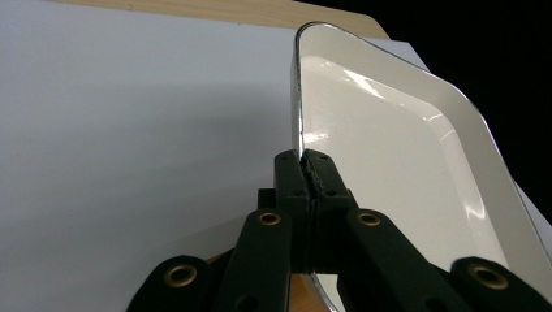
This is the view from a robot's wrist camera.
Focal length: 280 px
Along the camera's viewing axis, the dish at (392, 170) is 19.8 centimetres out.
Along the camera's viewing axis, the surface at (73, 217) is 16.2 centimetres out.
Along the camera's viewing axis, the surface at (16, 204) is 15.3 centimetres out.
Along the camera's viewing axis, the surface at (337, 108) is 20.4 centimetres out.
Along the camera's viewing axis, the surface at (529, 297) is 5.2 centimetres out.
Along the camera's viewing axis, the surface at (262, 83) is 29.4 centimetres out.
